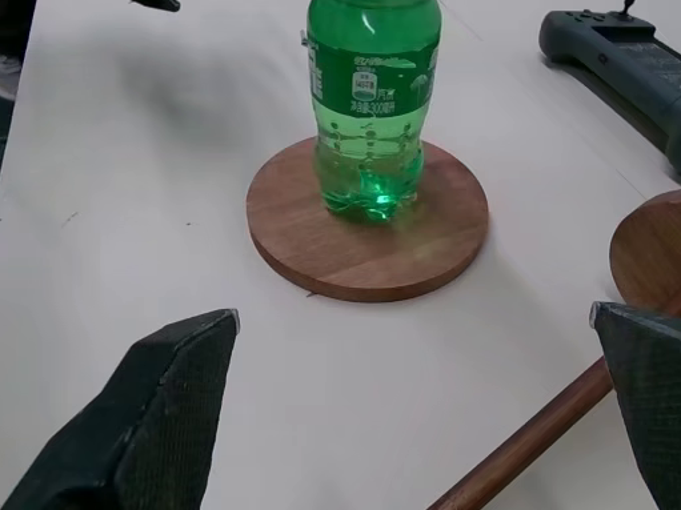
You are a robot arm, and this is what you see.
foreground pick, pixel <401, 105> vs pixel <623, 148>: pixel <401, 105>
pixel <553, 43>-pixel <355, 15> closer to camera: pixel <355, 15>
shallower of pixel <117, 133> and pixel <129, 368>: pixel <129, 368>
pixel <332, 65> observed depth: 22.2 cm
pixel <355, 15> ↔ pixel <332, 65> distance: 2.2 cm
